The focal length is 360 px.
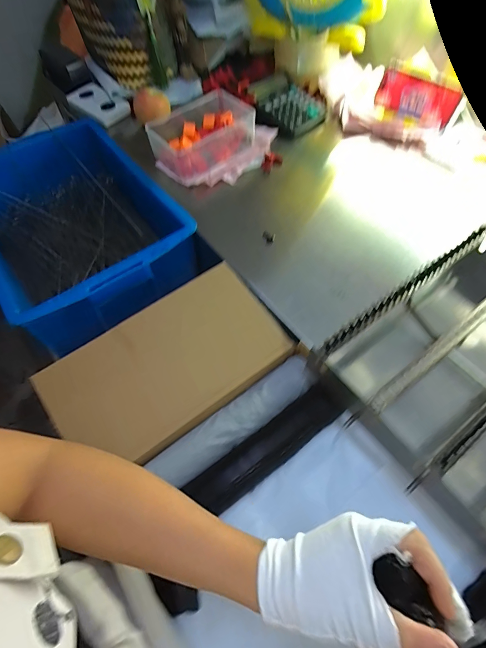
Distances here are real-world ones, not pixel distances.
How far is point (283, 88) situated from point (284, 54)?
0.08 metres

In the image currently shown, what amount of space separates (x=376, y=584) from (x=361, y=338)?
13.31 inches

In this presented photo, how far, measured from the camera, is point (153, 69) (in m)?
0.81

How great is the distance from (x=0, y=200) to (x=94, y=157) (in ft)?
0.70

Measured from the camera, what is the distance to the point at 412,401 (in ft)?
1.53

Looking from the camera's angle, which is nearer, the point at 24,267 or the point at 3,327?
the point at 24,267

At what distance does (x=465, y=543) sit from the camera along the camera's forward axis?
380mm

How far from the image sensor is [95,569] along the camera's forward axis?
346mm

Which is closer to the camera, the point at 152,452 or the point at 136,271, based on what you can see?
the point at 152,452

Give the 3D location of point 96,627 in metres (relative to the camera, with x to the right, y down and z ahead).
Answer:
(-0.120, 0.248, 0.293)

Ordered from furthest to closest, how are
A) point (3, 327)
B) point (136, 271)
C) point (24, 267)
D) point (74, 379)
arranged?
point (3, 327) → point (24, 267) → point (136, 271) → point (74, 379)

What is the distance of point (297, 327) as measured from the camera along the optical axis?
0.60 metres

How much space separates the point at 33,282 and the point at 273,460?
555 millimetres

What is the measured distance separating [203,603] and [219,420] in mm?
184

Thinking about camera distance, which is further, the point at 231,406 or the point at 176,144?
the point at 176,144

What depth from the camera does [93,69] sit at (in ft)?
2.76

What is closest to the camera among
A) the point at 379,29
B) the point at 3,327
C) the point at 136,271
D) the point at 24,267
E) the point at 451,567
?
the point at 451,567

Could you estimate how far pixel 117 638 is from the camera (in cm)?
29.8

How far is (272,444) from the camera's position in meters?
0.44

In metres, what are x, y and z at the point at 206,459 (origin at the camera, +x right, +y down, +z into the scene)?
(-0.044, 0.161, 0.425)

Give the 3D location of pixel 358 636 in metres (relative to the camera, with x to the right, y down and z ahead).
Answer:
(0.069, 0.186, 0.213)

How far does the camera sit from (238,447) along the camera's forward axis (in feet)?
1.44

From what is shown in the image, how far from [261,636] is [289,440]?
191 mm
